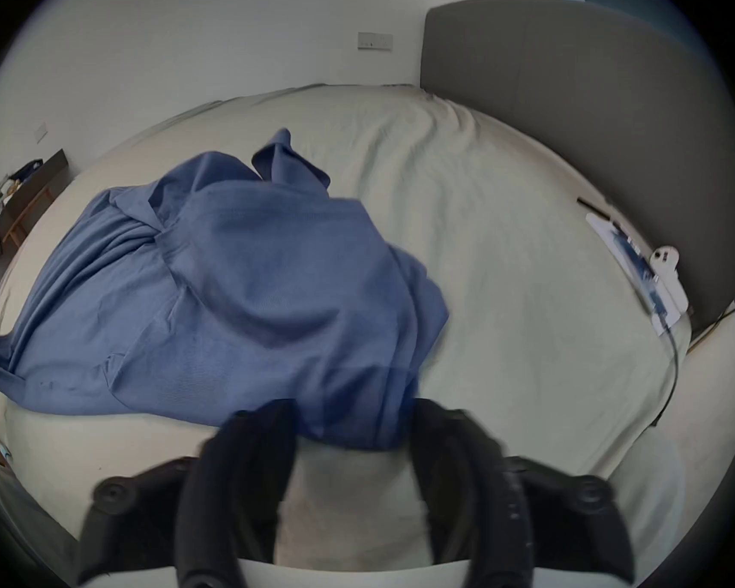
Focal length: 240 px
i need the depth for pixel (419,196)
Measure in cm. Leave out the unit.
23.5
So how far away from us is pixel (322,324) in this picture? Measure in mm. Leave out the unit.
168
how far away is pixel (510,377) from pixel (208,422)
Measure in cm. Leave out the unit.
21.5
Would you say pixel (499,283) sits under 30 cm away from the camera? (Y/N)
Y.
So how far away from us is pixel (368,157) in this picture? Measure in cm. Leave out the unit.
28.9
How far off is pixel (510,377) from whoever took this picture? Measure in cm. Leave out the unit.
12.8
